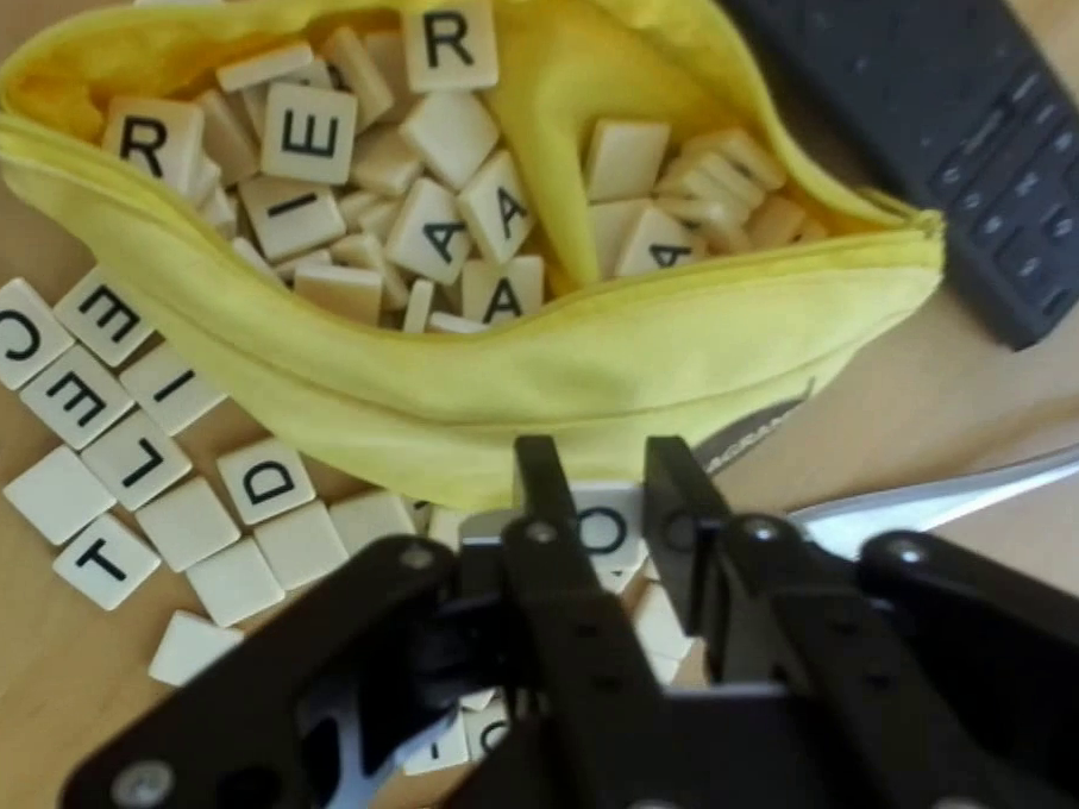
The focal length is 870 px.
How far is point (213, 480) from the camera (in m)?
0.22
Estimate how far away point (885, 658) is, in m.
0.09
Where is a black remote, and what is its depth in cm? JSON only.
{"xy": [978, 132], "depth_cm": 20.6}
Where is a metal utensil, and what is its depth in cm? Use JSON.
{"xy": [978, 502], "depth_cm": 25.3}
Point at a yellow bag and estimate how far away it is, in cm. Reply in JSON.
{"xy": [623, 394], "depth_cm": 18.1}
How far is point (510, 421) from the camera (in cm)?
17.8
